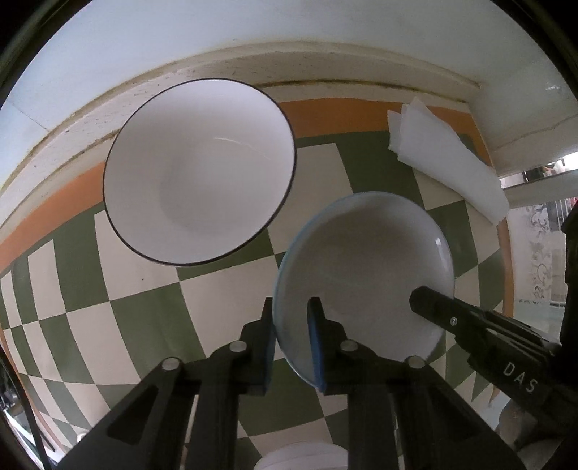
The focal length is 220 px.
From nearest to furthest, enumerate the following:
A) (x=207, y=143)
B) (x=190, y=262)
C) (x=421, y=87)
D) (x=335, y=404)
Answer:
(x=190, y=262) < (x=207, y=143) < (x=335, y=404) < (x=421, y=87)

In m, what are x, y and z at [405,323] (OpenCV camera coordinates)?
(0.076, 0.052, 0.129)

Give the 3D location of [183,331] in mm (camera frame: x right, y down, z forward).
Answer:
(-83, 65, 145)

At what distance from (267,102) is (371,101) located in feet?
0.46

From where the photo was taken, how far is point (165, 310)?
0.470 feet

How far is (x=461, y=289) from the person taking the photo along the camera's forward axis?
188mm

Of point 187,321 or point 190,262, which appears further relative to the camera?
point 187,321

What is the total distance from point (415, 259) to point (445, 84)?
25.9 cm

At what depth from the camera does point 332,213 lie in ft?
0.35

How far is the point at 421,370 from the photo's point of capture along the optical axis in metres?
0.06

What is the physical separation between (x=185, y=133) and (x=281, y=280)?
4.47 inches

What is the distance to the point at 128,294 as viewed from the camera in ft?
0.46

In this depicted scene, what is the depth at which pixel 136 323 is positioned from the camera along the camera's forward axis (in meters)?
0.14

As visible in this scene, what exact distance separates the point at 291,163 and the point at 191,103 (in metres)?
0.08

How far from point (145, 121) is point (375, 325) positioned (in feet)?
0.66

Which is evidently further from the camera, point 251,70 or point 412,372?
point 251,70

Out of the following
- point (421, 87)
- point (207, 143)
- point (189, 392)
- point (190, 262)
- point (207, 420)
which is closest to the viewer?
point (207, 420)

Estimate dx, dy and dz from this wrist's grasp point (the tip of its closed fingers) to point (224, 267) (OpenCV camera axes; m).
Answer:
(-0.049, -0.019, 0.022)

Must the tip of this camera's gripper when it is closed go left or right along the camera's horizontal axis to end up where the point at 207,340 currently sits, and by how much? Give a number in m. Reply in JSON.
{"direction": "left", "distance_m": 0.064}

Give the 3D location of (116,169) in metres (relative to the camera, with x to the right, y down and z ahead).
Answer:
(-0.102, -0.044, 0.093)

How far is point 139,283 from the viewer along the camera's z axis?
0.14 meters

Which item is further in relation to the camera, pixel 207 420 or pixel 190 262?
pixel 190 262

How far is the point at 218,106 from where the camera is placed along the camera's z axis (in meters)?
0.11

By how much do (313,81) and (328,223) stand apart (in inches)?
6.36

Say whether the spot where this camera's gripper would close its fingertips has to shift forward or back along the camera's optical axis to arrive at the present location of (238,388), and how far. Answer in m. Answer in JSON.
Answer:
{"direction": "back", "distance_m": 0.067}

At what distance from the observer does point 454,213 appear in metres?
0.19

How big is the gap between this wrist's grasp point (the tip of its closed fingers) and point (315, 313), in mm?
33
